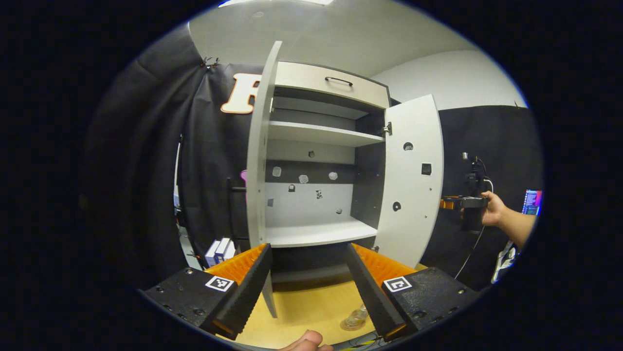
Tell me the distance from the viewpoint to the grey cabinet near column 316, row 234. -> Approximately 57.3 centimeters
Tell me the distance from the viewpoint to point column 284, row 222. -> Approximately 69.2 centimeters
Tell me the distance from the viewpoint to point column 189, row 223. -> Approximately 59.5 centimeters
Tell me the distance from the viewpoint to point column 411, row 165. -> Approximately 43.9 centimeters
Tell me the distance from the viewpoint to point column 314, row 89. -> Approximately 46.1 centimeters
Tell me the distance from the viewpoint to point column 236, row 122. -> Approximately 66.0 centimeters
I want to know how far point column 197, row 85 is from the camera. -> Approximately 53.0 centimeters
